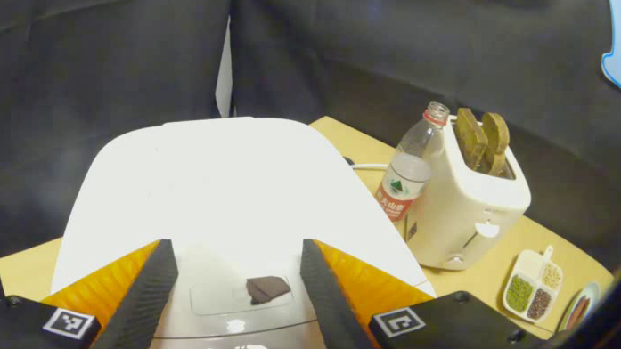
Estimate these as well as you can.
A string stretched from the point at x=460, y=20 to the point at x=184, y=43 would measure 52.3 cm.
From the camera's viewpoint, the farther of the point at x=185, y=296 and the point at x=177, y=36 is the point at x=177, y=36.
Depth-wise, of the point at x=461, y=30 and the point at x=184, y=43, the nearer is the point at x=461, y=30.
